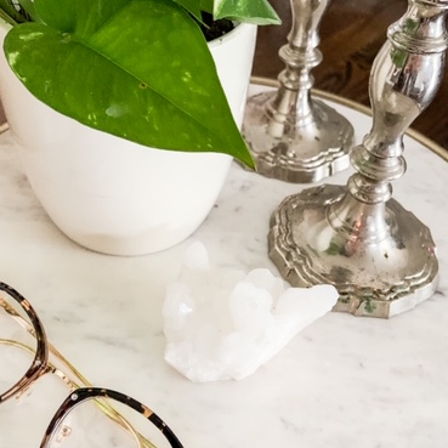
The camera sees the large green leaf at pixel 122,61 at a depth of 16.9 inches.
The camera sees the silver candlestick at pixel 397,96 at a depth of 20.3 inches.
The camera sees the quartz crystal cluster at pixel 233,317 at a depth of 20.1 inches.
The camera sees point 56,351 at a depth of 20.5 inches.
